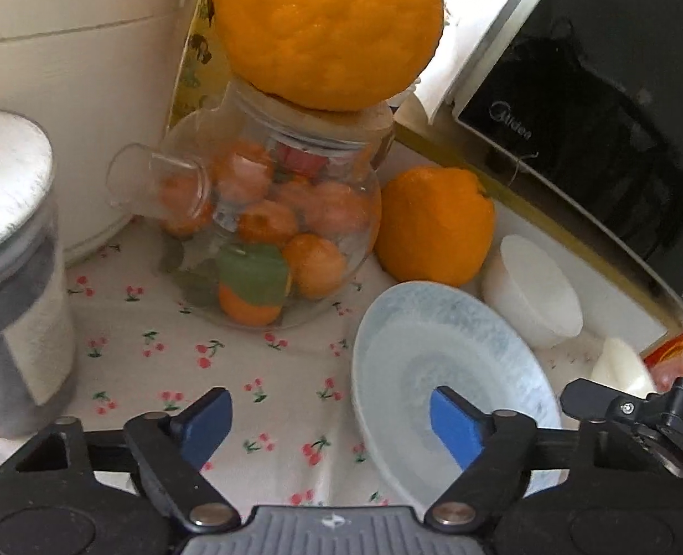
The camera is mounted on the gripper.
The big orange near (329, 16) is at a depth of 0.113 m.
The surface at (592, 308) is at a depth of 0.436 m.
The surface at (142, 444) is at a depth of 0.077 m.
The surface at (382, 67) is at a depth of 0.134 m.
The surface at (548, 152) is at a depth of 0.284 m.
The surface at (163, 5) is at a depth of 0.131 m.
